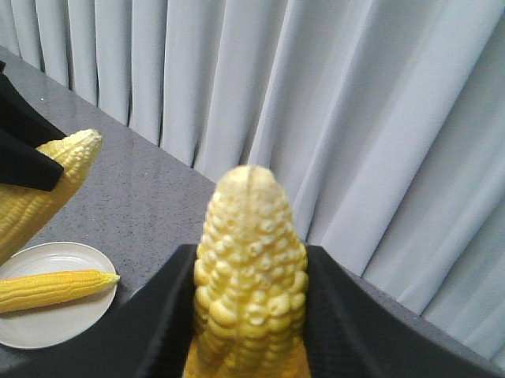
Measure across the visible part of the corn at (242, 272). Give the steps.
Physical span ≈ 3.0 cm
Opposite edges: (194, 272), (304, 272)
Span in the image = 304 − 194 = 110 px
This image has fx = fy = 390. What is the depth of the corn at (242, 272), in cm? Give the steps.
Depth = focal length × physical span / span in the image = 390 × 3.0 / 110 = 10.6 cm
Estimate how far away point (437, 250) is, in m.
0.651
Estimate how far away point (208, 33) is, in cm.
78.3
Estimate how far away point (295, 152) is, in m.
0.783
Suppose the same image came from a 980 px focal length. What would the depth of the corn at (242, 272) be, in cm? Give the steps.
Depth = focal length × physical span / span in the image = 980 × 3.0 / 110 = 26.7 cm
